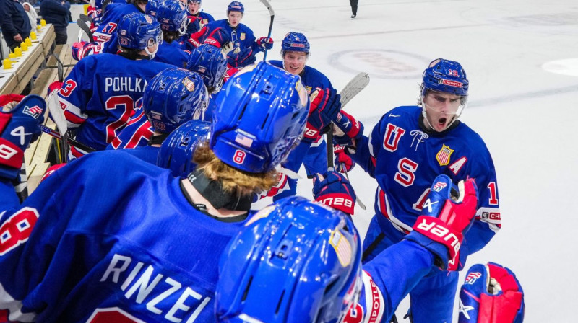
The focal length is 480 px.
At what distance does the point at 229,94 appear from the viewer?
3.58 feet

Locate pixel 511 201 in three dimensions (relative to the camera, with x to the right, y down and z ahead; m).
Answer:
(1.78, 0.32, 3.83)

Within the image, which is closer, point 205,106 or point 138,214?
point 138,214

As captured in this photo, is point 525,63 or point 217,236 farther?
point 525,63

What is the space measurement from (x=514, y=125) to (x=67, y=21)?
7948mm

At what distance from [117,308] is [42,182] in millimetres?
312

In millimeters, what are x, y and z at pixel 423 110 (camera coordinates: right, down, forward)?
(643, -243, 2295)

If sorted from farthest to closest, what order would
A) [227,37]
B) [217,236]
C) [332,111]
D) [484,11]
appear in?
[484,11]
[227,37]
[332,111]
[217,236]

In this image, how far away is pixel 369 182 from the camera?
414cm

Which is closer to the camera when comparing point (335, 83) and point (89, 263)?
point (89, 263)

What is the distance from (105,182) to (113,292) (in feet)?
0.74

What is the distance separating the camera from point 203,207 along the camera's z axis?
3.18ft

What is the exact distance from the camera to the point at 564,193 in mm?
3961

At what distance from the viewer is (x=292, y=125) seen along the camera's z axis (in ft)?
3.57

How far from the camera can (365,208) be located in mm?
3623

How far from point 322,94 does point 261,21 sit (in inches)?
307

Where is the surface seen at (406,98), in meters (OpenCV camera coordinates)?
(1.42, -0.76, 5.80)

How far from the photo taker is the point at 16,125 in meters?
1.42

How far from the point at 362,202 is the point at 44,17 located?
24.4 feet

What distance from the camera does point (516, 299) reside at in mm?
1313

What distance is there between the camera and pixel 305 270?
723mm

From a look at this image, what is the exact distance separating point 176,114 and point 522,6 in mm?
12635

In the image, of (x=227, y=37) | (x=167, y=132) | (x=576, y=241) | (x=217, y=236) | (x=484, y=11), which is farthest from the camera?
(x=484, y=11)
